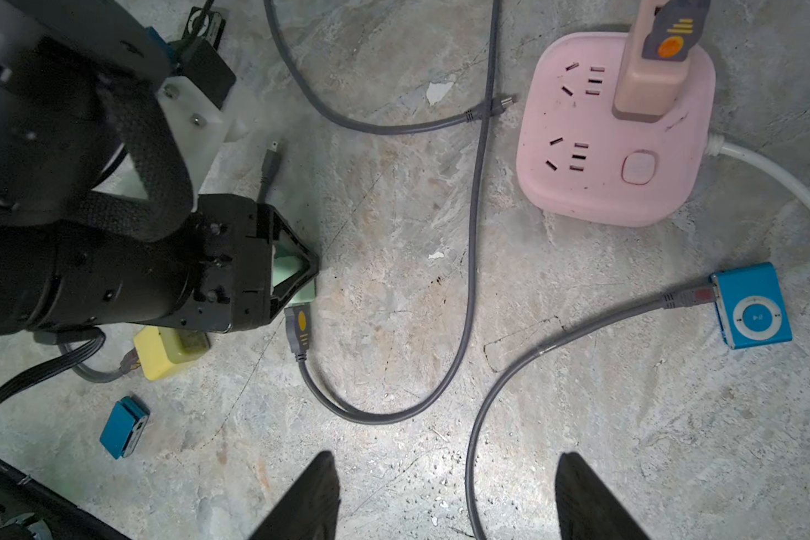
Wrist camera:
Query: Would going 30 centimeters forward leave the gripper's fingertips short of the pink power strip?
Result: No
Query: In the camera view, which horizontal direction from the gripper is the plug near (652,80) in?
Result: Right
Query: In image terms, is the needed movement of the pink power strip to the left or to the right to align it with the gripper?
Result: Left
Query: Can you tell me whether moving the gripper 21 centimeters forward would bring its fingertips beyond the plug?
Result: Yes
